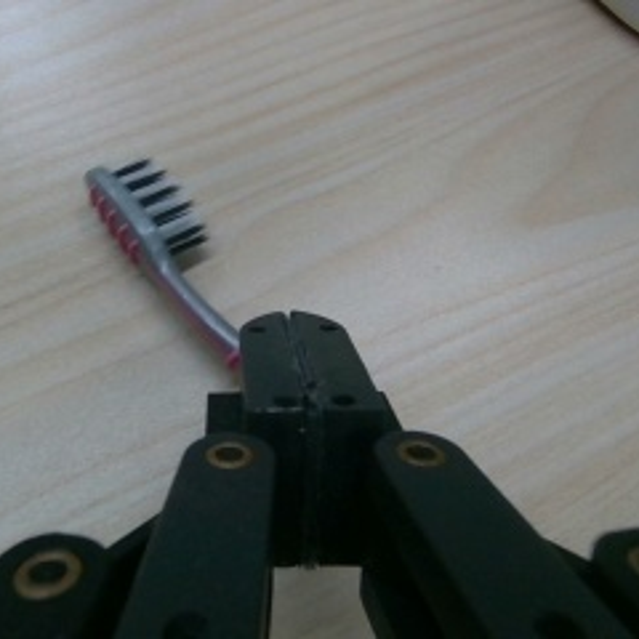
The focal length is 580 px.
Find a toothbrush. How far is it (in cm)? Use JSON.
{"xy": [147, 230], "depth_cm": 13.0}
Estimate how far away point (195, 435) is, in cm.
11.9
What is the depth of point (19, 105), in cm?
15.5
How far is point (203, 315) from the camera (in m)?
0.125
